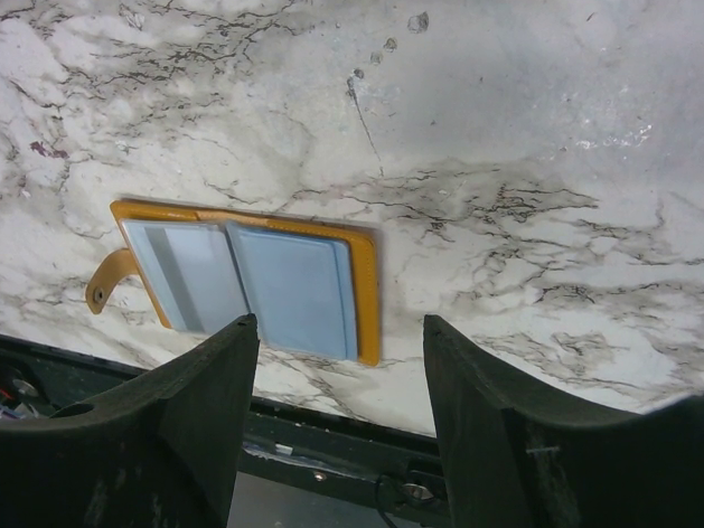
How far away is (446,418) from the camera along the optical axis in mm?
110

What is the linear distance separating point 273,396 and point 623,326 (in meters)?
0.253

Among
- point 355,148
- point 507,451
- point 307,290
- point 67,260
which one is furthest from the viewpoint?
point 67,260

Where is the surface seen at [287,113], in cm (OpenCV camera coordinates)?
(-2.8, -6.6, 19.3)

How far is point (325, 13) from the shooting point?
0.163 m

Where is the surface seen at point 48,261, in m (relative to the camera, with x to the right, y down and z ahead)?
(-0.225, -0.002, 0.324)

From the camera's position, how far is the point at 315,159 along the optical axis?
8.04 inches

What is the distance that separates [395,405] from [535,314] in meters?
0.131

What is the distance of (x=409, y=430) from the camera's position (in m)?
0.327

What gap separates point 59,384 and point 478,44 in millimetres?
504

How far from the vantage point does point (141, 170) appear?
24.0cm

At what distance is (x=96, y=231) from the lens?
28.4cm

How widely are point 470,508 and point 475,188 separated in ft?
0.444

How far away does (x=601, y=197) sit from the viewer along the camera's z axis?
6.95 inches

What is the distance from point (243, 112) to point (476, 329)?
6.47 inches

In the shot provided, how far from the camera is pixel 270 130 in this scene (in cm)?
20.1

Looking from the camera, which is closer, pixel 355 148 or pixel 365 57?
pixel 365 57

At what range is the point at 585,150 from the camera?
16.7 cm

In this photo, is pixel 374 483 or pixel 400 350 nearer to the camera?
pixel 400 350

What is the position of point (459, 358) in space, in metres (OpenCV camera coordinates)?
(0.025, 0.022, 0.101)

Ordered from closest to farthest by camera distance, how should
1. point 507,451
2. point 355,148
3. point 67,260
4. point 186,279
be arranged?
1. point 507,451
2. point 355,148
3. point 186,279
4. point 67,260

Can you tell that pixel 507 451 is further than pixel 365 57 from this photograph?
No

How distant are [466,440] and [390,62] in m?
0.138
